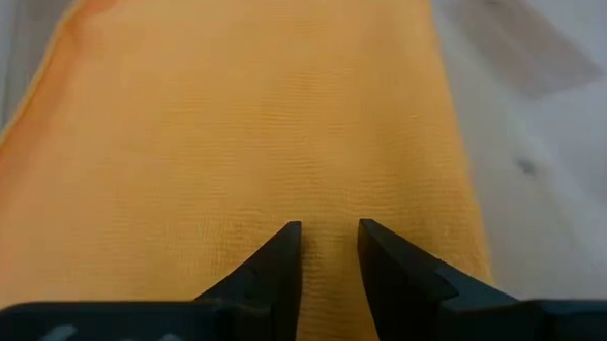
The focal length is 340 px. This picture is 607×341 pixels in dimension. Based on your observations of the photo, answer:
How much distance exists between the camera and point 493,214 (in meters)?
0.115

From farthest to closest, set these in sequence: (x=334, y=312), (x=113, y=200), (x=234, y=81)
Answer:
(x=234, y=81) > (x=113, y=200) > (x=334, y=312)

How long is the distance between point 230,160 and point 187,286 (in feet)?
0.157

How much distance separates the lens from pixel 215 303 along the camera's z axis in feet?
0.116

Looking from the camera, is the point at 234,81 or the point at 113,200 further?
the point at 234,81

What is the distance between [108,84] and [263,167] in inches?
3.36

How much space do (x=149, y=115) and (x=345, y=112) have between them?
3.25 inches

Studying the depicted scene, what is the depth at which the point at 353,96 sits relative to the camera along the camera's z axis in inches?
5.53

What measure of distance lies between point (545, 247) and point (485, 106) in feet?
0.193

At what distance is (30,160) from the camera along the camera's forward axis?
132 millimetres

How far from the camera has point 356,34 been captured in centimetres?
15.7

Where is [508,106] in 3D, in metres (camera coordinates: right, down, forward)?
(0.083, -0.026, 0.137)

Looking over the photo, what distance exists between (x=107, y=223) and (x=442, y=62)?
0.150 m

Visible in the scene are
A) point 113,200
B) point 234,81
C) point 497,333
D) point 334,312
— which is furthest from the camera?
point 234,81

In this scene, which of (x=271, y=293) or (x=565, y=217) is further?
(x=565, y=217)

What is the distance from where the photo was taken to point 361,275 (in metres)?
0.107

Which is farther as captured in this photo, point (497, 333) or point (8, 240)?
point (8, 240)

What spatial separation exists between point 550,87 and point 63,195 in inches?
7.87

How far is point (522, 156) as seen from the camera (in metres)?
0.126

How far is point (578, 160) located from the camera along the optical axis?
0.404 feet

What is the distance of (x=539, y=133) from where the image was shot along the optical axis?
0.130 meters

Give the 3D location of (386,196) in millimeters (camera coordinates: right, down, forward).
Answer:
(29, 9, 118)

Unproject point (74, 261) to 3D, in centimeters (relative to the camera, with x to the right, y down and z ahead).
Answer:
(-7.9, 3.2, 11.3)
